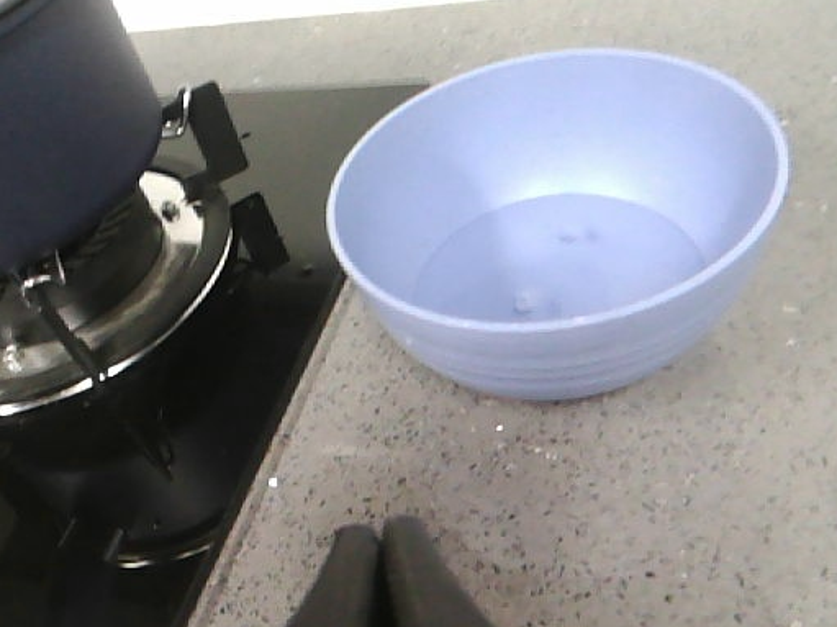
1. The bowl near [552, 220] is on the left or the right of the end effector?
right
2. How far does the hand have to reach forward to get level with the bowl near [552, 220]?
about 23.1 cm
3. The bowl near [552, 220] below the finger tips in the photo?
no
